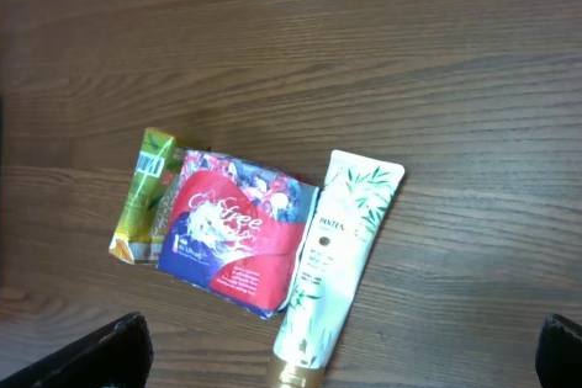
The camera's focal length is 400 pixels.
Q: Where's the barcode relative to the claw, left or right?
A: left
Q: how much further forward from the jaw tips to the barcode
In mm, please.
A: 286 mm
